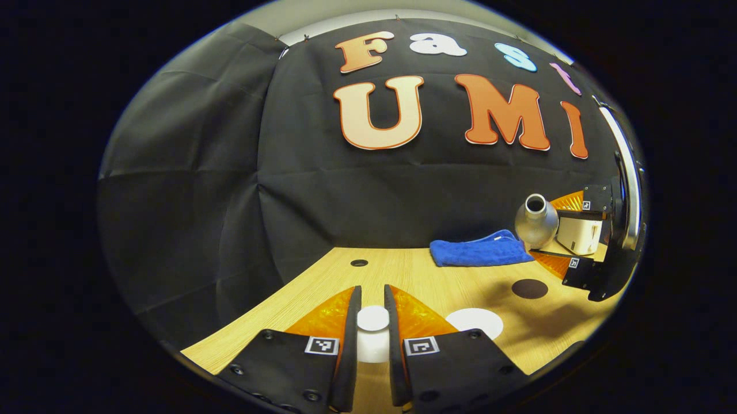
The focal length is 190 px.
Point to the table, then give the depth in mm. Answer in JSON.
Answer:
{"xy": [414, 276], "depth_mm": 458}

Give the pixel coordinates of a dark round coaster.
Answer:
(530, 288)

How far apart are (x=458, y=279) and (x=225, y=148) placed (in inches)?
32.32

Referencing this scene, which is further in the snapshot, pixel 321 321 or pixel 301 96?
pixel 301 96

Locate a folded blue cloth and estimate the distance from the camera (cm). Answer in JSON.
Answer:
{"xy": [481, 250], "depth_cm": 47.7}

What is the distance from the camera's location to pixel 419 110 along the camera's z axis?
51.7 centimetres

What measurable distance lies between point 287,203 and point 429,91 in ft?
2.296

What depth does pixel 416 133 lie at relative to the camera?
1.789 ft

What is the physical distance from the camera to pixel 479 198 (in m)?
0.553

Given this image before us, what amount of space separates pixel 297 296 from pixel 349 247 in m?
0.377

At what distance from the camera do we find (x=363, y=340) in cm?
7.7

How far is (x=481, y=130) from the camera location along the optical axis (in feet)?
1.554

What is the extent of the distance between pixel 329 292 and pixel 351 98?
2.359 feet

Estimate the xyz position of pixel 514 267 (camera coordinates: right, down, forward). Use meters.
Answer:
(0.414, 0.184, 0.378)

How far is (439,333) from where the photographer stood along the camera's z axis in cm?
7.2

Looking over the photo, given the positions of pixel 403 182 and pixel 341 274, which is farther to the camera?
pixel 403 182

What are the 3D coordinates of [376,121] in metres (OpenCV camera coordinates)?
(0.025, -0.351, 0.570)

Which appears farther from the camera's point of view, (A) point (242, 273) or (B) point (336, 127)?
(B) point (336, 127)

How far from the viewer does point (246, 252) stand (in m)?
0.526

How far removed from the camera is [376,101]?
549mm

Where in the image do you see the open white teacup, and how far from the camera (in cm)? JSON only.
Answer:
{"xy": [374, 319], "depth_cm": 9.3}
